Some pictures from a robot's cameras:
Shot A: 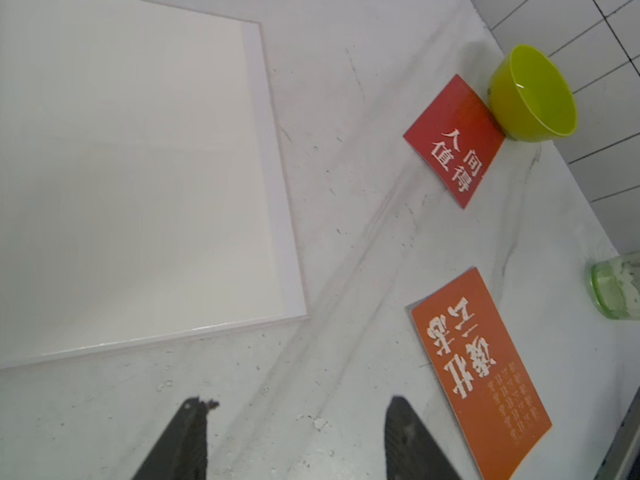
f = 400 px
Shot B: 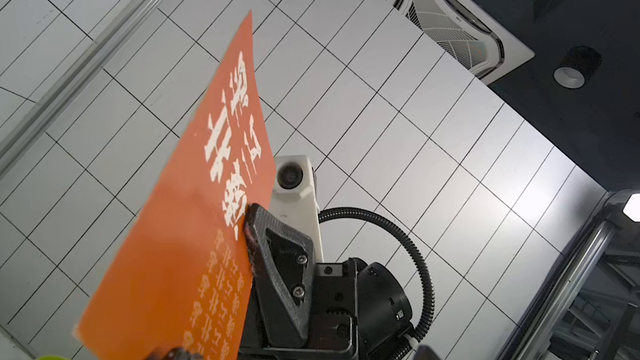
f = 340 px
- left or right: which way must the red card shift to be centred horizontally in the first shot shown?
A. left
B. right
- A. left
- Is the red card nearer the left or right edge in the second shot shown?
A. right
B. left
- B. left
